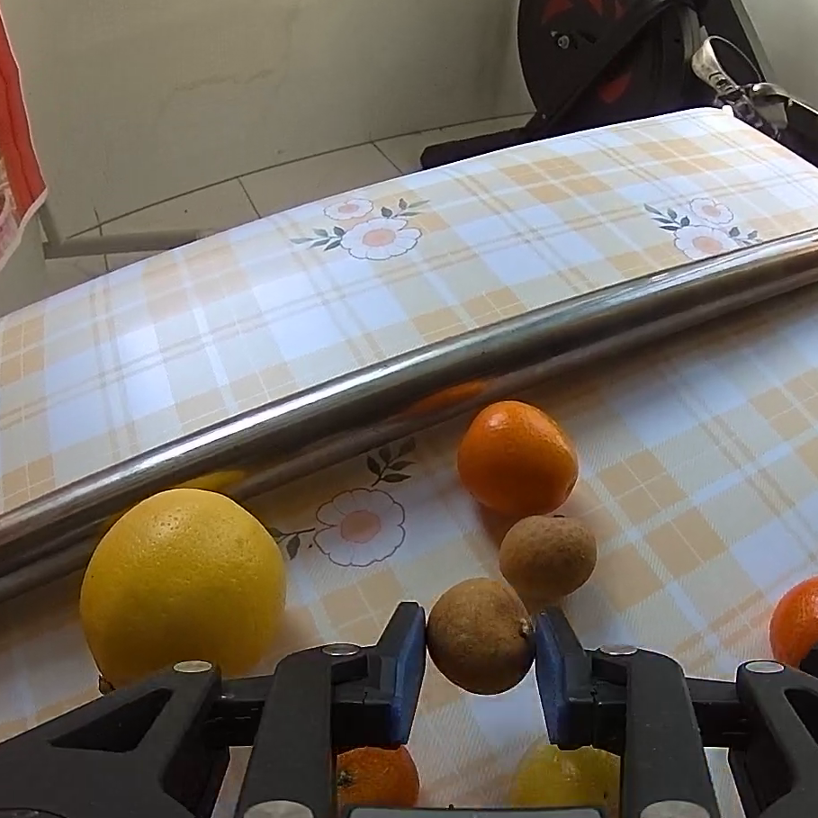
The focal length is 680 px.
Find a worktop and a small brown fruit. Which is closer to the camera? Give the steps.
Worktop: pixel (759, 429), depth: about 25.9 cm
Small brown fruit: pixel (480, 636), depth: about 13.4 cm
Depths: 13.4 < 25.9
Closer to the camera: small brown fruit
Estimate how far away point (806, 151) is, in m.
0.78
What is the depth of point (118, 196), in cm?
108.9
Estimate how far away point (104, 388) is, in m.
0.26
